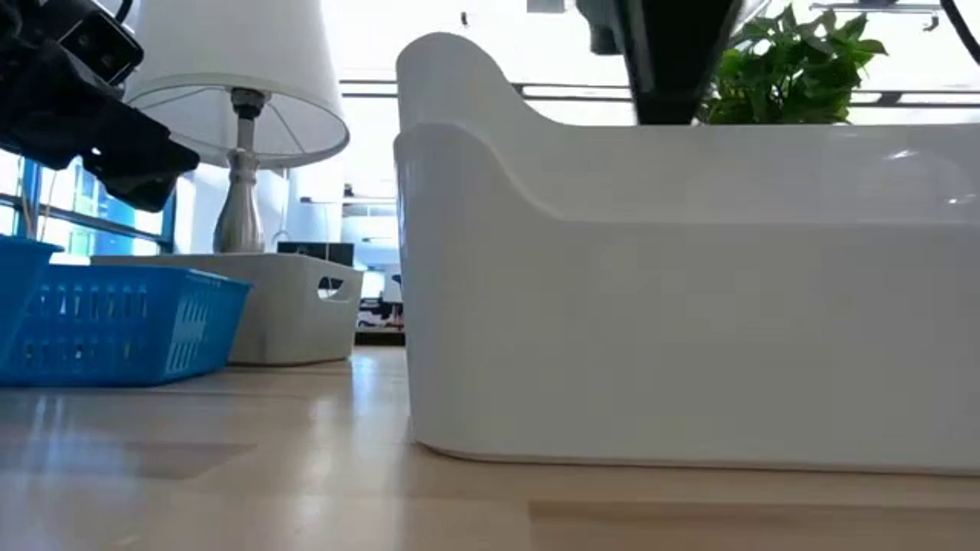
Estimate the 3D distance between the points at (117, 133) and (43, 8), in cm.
11.5
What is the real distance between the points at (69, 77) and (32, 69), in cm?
1.8
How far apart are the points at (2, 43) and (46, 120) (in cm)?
8.0
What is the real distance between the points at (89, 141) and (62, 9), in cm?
10.6
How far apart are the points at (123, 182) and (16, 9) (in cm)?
14.2
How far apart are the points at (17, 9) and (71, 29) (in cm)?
7.1
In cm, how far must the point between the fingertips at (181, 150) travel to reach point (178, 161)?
1.8
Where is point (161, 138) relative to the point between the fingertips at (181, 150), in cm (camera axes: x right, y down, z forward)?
-0.2, -0.3, -1.8
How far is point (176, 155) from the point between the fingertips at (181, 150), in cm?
1.9
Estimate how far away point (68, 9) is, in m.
0.33
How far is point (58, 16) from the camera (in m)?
0.33
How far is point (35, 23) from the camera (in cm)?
32.8
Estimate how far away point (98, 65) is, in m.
0.36
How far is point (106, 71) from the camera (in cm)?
36.5
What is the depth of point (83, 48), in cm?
34.3
